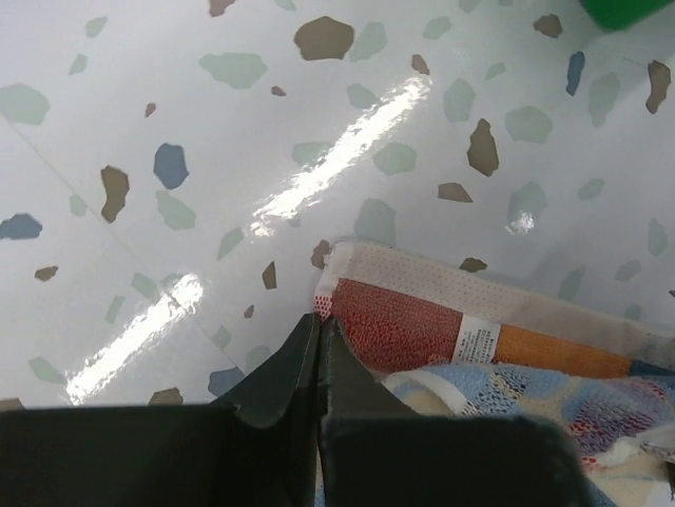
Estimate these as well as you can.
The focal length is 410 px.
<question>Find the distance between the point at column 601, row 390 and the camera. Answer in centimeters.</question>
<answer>Maybe 12.8 centimetres.</answer>
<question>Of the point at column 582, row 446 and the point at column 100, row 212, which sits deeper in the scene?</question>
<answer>I think the point at column 100, row 212.</answer>
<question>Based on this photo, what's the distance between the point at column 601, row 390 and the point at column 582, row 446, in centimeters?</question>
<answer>That's roughly 2.7 centimetres.</answer>
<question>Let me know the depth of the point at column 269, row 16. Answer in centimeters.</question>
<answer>Close to 14.4 centimetres.</answer>
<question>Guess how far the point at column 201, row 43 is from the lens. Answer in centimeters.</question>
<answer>Close to 14.3 centimetres.</answer>
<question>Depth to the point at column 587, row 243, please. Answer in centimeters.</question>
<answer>15.9 centimetres.</answer>
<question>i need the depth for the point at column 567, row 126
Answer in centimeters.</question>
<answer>15.5 centimetres or so.</answer>
